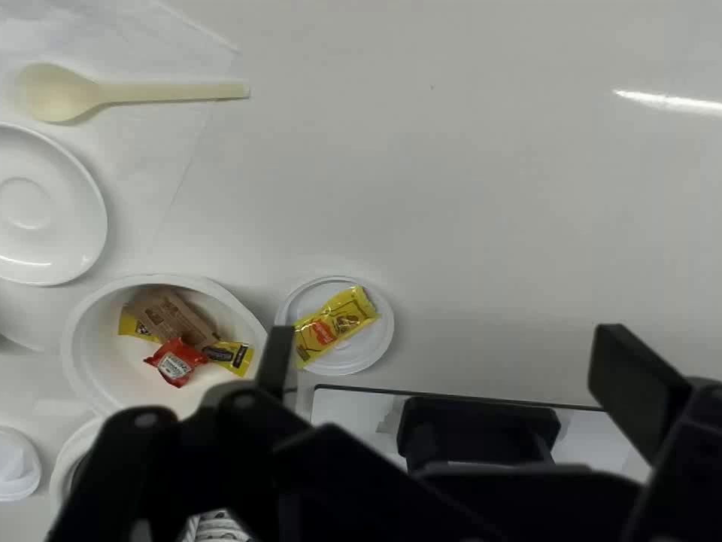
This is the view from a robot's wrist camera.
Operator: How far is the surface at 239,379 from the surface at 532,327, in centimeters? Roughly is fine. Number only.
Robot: 25
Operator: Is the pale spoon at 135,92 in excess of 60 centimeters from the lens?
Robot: no
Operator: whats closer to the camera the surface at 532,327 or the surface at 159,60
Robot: surface at 159,60
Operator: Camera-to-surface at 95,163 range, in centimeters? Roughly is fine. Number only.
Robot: 38
